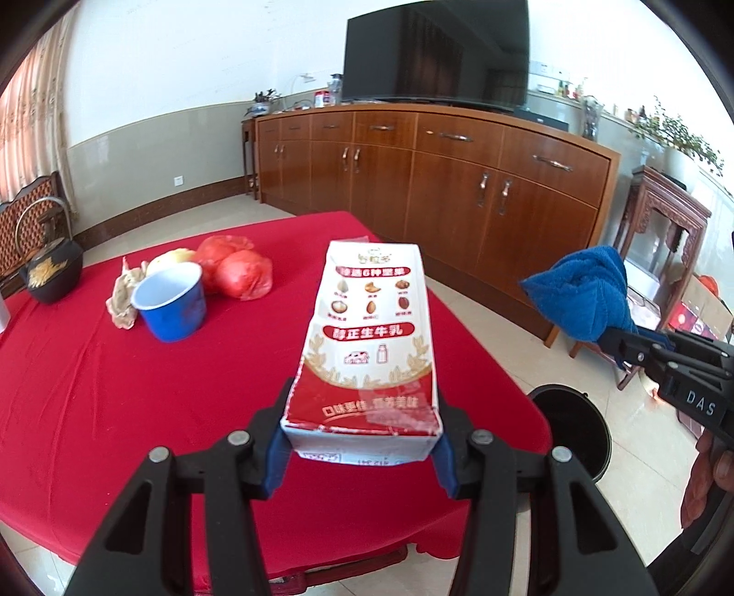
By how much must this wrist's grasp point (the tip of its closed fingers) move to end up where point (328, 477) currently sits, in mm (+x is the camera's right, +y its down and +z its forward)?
(-19, 70, 24)

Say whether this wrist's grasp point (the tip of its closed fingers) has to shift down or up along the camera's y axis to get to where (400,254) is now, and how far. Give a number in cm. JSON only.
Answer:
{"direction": "up", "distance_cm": 6.5}

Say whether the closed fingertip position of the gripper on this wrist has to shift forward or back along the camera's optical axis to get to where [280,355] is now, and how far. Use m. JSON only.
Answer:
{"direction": "forward", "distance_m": 0.107}

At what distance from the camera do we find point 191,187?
2.092 m

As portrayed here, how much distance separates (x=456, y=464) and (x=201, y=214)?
2.546 m

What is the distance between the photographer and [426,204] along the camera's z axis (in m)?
1.100

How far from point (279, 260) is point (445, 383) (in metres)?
0.278

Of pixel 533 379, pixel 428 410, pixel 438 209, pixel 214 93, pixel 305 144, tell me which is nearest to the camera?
pixel 428 410

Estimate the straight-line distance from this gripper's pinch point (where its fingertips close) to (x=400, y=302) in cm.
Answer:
4.4

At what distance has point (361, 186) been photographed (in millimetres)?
1318

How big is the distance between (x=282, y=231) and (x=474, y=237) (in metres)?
0.810

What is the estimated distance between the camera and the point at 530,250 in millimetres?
849

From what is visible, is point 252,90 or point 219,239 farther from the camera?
point 252,90

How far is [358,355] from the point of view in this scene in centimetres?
10.3

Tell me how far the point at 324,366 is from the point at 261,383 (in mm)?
135

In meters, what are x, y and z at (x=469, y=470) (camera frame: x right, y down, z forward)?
(0.031, 0.044, 0.065)

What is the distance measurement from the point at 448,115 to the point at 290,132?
1.150 metres

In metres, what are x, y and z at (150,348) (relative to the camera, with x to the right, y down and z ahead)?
(-0.216, 0.037, 0.230)

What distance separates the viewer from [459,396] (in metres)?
0.206

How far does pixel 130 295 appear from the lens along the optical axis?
0.801ft

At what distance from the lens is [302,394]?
90 mm

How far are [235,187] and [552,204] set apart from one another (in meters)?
2.655

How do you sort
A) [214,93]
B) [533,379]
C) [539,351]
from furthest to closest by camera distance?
[214,93] > [539,351] > [533,379]

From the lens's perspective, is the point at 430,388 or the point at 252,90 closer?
the point at 430,388

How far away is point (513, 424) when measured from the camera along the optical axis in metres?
0.181

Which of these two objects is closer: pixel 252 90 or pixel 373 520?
pixel 373 520

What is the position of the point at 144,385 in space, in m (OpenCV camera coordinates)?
(-0.195, 0.067, 0.193)
